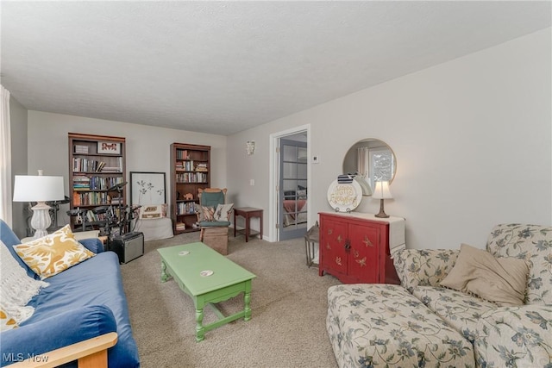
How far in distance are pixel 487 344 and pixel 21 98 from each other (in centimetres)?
524

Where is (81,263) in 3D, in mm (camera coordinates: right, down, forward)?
(-1764, 720, 2023)

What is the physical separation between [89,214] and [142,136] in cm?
174

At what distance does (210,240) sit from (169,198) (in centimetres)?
198

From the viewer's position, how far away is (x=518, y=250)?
1.43 metres

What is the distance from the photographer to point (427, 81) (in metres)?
2.18

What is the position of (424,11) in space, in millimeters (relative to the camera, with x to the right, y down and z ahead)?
(967, -1121, 1450)

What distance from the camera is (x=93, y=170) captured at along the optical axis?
158 inches

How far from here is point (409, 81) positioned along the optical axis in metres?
2.30

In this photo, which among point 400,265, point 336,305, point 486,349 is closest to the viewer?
point 486,349

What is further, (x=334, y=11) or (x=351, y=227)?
(x=351, y=227)

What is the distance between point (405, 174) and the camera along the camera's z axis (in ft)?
7.72

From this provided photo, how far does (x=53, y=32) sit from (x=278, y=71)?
70.2 inches

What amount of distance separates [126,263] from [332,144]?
3.27 metres

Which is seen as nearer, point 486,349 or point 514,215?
point 486,349

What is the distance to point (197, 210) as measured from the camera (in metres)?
4.24

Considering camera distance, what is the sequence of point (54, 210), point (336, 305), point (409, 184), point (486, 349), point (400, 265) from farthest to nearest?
1. point (54, 210)
2. point (409, 184)
3. point (400, 265)
4. point (336, 305)
5. point (486, 349)

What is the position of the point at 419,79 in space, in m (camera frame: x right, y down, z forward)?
(1.44, -1.04, 2.23)

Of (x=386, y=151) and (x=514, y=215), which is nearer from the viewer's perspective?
(x=514, y=215)

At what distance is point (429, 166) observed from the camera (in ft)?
7.18

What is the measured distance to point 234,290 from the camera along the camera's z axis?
5.76 ft

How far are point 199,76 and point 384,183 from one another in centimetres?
224

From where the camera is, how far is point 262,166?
4.43 meters
